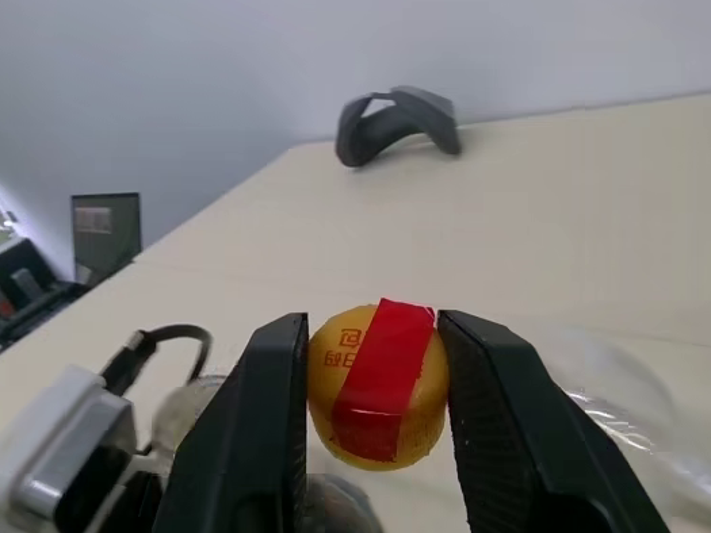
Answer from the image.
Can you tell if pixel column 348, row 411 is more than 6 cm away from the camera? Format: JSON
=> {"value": true}
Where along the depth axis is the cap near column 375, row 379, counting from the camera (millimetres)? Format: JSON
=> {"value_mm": 89}
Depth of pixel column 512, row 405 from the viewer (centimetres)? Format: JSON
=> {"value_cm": 7}
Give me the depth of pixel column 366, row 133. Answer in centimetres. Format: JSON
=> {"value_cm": 71}
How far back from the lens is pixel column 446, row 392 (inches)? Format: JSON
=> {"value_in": 4}
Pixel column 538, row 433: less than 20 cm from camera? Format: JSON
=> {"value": true}
